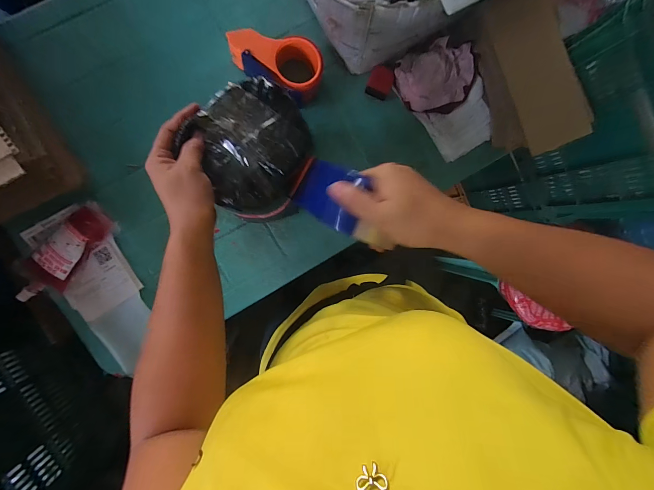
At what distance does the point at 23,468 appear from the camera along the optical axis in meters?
0.504

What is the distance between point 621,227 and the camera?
1.017 metres

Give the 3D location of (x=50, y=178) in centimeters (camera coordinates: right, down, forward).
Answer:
(-42.2, -10.2, 46.5)

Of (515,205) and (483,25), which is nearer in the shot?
(483,25)

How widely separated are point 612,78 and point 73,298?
0.974 m

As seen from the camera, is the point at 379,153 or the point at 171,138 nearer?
the point at 171,138

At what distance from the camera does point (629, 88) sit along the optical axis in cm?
49.1

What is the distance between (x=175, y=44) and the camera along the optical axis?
55.2 centimetres

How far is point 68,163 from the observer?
0.495 meters

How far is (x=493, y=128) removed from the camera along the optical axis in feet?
1.898

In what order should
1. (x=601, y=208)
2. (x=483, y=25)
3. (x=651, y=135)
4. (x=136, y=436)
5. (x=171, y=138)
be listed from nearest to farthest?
(x=136, y=436)
(x=171, y=138)
(x=651, y=135)
(x=483, y=25)
(x=601, y=208)

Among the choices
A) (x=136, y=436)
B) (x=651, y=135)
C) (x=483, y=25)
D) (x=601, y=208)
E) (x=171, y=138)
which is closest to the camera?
(x=136, y=436)

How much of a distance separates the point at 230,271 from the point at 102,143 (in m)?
0.305

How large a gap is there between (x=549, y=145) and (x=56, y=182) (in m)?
0.808

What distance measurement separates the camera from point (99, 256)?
20.53 inches

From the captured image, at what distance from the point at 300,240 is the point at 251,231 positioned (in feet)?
0.299

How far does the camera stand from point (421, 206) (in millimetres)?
257

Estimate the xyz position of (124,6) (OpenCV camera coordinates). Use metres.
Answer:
(-0.344, -0.407, 0.518)

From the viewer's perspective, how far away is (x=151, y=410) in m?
0.281

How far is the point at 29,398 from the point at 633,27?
117.9cm

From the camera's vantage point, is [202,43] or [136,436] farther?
[202,43]

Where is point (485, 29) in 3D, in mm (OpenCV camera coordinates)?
(283, -384, 542)

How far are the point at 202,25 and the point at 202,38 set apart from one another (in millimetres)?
20
